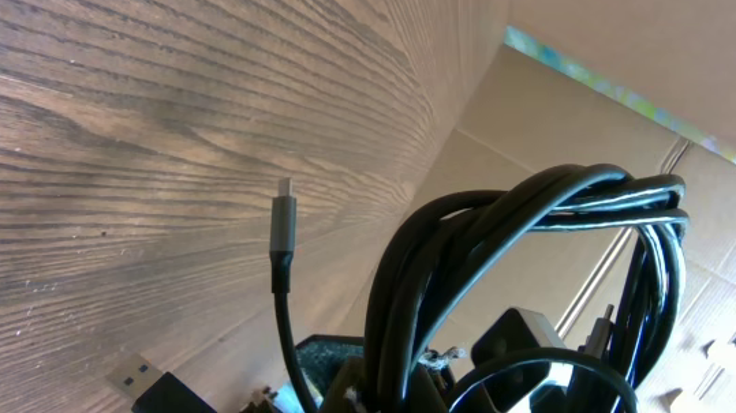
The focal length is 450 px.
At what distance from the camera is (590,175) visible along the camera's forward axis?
10.1cm

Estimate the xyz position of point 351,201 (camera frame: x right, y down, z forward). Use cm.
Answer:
(-1.8, -0.6, 52.5)

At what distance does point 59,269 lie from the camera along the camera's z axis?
6.99 inches

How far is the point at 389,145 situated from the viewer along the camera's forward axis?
1.782ft

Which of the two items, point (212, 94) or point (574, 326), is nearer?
point (212, 94)

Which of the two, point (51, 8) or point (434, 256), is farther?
point (51, 8)

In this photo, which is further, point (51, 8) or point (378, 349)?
point (51, 8)

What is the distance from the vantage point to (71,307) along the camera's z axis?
194mm

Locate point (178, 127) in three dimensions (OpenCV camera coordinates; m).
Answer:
(-0.081, -0.034, 0.195)

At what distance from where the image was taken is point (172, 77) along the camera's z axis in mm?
177

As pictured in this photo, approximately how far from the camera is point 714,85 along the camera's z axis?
72.0 centimetres

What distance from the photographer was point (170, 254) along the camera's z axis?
0.241m

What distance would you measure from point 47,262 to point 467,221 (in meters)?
0.162

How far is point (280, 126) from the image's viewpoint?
0.274 m

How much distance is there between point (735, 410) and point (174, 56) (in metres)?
1.204

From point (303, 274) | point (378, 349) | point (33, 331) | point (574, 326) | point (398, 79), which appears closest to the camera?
point (378, 349)

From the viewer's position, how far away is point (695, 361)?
0.893 metres

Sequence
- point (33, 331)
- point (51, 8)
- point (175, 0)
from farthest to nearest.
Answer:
point (33, 331) → point (175, 0) → point (51, 8)

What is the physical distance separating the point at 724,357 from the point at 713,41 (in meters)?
0.661

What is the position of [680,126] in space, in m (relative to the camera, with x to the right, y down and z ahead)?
(0.652, -0.168, 0.887)

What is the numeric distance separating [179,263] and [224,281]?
0.073 metres

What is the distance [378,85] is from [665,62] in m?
0.641

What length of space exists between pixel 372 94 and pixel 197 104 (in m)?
0.215
